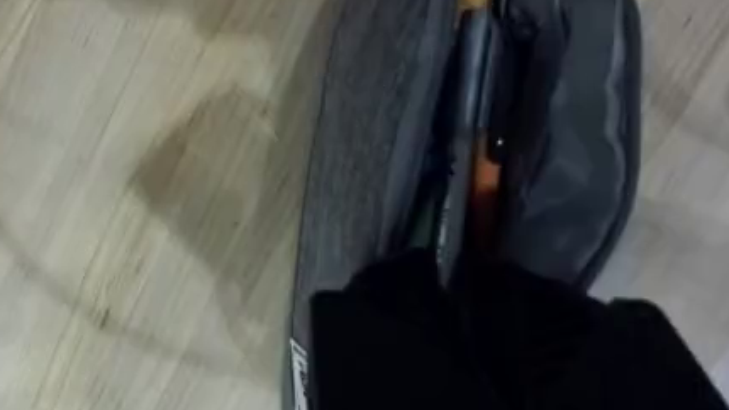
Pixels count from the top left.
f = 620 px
Report the depth value at point (294, 92). Answer: 0.272 metres
Does the gap between the lens and point (89, 312) exceed 0.1 metres? Answer yes or no. Answer: yes
Depth reading at point (219, 354)? Answer: 0.289 metres
camera to point (144, 375) distance pls Answer: 0.285 metres
